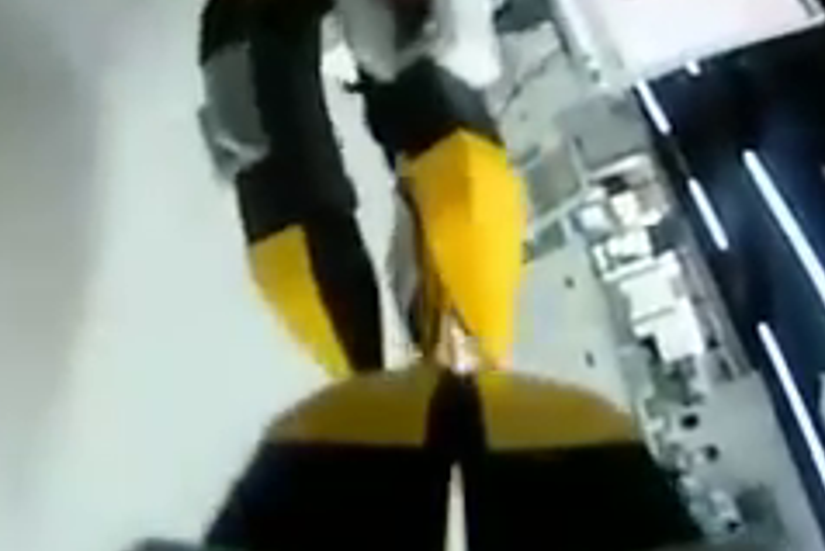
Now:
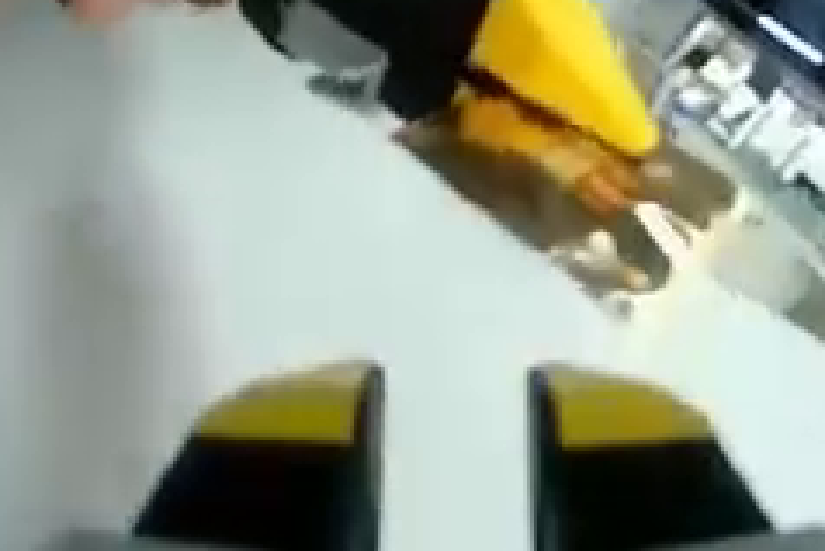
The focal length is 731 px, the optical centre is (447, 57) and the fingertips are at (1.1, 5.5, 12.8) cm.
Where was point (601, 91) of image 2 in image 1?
[487, 280]
